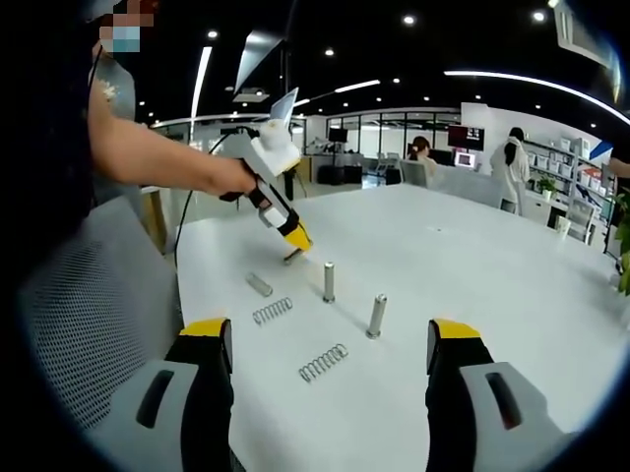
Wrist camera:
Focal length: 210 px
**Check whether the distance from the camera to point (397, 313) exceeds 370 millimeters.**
No

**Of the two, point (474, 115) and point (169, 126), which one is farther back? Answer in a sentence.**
Point (169, 126), it's more distant.

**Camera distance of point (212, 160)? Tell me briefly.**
Estimated at 251 millimeters.

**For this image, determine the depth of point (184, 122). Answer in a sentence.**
It's about 3638 millimeters away.

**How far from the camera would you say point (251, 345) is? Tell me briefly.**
Somewhere near 196 millimeters.

